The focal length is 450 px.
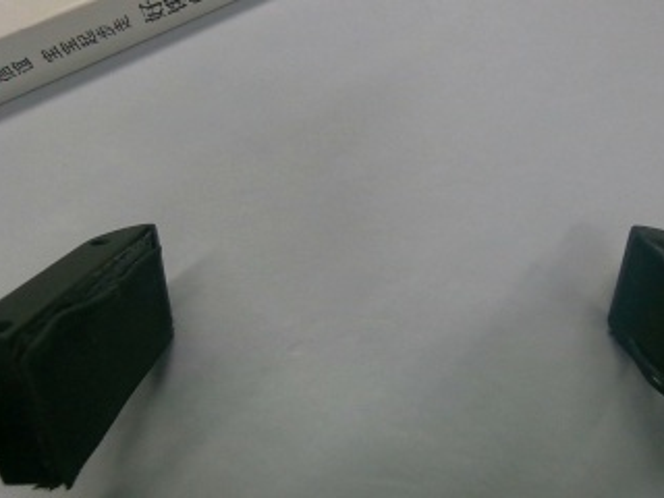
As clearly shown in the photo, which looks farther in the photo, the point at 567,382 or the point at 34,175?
the point at 34,175

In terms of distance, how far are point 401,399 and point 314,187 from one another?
5.1 cm

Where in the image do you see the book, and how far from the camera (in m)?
(77, 42), 0.120 m

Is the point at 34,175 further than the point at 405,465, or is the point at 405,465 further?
the point at 34,175

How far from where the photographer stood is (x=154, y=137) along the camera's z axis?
0.370ft

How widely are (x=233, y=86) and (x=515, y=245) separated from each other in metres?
0.081

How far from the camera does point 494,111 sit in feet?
0.368

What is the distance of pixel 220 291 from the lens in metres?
0.096

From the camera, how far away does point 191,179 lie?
4.23 inches

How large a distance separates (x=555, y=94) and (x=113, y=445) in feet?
0.420

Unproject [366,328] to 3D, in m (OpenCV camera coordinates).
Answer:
(0.007, 0.016, 0.091)

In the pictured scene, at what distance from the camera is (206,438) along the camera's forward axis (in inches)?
3.32

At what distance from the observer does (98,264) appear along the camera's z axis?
0.226 ft

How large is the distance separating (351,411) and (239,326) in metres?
0.028

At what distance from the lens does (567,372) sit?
3.38 inches

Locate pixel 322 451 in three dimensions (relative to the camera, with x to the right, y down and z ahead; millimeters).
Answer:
(-2, 37, 82)

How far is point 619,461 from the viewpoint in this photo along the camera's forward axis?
0.079 m
